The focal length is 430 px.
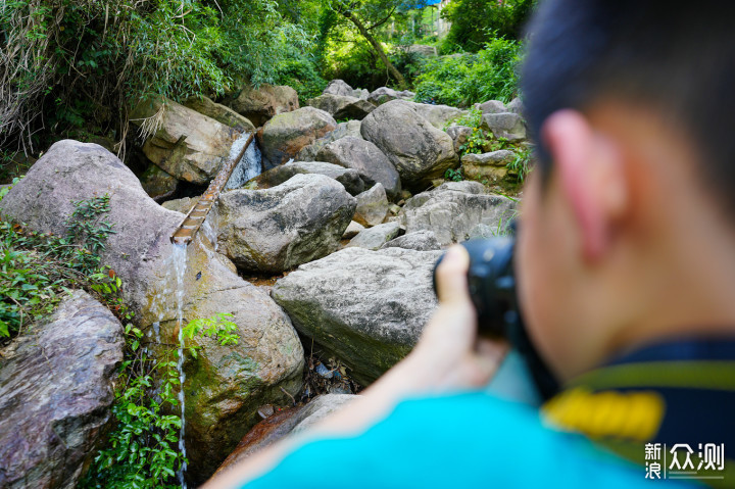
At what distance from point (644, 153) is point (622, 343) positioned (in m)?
0.16

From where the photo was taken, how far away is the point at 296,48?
10992 millimetres

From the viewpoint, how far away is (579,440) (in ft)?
1.19

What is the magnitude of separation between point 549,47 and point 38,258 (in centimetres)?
380

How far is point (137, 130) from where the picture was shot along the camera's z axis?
24.1ft

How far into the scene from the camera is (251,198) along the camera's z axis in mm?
4965

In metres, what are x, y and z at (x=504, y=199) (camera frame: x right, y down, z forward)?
(1.75, -0.57, 5.50)

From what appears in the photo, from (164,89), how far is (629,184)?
24.5 feet

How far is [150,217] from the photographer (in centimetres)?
381

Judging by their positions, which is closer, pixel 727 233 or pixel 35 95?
pixel 727 233

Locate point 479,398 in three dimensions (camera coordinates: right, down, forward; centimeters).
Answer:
(11, 15, 43)

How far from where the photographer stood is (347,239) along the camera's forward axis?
5.78 m

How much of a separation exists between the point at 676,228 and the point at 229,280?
357cm

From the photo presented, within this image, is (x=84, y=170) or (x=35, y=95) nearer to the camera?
(x=84, y=170)

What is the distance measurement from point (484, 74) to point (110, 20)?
7.85 m

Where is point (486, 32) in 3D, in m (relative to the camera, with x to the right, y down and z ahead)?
(3.78, -6.75, 13.75)

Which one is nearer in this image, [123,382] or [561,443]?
[561,443]

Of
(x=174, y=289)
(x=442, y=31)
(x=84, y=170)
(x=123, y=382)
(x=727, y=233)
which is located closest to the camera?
(x=727, y=233)

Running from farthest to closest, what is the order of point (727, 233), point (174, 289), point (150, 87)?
point (150, 87)
point (174, 289)
point (727, 233)

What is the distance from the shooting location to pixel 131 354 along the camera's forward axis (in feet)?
10.2

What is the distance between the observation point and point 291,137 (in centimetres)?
883

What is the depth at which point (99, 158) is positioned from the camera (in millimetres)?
4242

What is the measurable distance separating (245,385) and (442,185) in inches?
194
